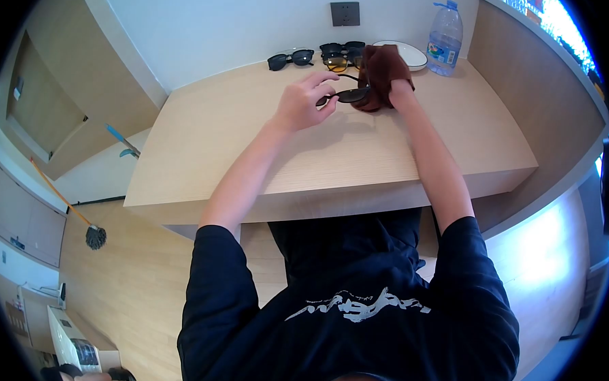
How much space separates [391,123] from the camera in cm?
39.1

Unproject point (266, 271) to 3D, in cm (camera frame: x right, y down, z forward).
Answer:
(-21.9, 47.5, 114.5)

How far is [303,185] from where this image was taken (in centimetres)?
36.8

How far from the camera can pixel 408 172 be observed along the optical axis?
0.348 metres

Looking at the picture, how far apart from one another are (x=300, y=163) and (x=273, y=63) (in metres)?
0.367

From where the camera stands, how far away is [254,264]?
3.746 feet

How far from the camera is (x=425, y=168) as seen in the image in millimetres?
313

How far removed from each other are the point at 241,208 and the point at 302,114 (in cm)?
18.9

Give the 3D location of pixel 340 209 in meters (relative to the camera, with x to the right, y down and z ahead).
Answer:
(0.079, 0.041, 0.452)

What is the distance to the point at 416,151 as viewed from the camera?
327 millimetres

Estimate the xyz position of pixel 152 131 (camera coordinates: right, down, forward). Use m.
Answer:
(-0.490, -0.189, 0.526)

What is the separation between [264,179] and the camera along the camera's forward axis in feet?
1.206

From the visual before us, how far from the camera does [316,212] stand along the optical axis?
460mm

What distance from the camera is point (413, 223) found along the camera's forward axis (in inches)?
21.79
